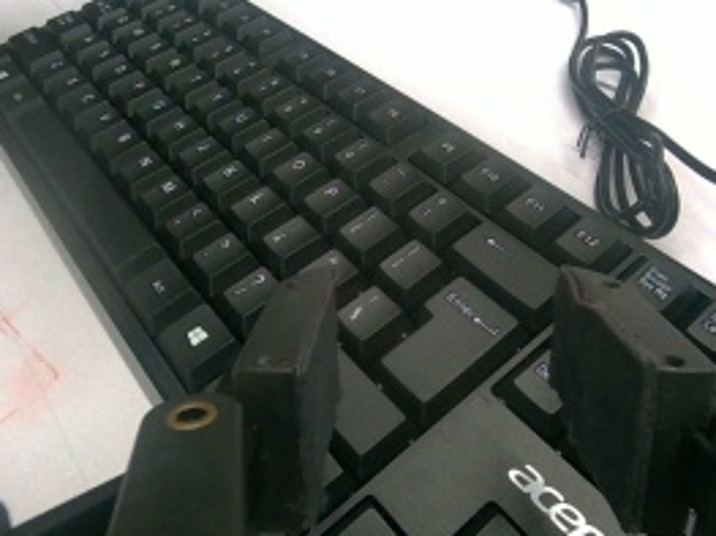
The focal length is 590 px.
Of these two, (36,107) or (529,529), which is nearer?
(529,529)

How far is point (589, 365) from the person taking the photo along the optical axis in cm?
8.5

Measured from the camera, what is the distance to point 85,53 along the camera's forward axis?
0.271m

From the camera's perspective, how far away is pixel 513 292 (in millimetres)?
153

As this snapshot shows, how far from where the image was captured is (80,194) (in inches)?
8.26

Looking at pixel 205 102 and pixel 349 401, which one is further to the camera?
pixel 205 102

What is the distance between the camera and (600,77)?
247 mm

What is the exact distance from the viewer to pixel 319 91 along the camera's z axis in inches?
9.02

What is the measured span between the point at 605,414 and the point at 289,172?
14.0 centimetres

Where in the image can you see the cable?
(619,121)

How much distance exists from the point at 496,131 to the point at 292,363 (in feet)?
0.603

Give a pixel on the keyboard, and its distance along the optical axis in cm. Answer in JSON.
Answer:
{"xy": [227, 161], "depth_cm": 20.8}

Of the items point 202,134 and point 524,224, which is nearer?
point 524,224

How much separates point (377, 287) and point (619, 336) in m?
0.090

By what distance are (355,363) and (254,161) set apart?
0.292 feet

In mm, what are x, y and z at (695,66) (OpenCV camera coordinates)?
(146, -87, 248)

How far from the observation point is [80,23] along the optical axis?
0.292 meters

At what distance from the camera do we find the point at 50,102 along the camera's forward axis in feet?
0.841

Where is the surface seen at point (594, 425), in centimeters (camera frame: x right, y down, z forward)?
(3.4, 2.3, 8.3)
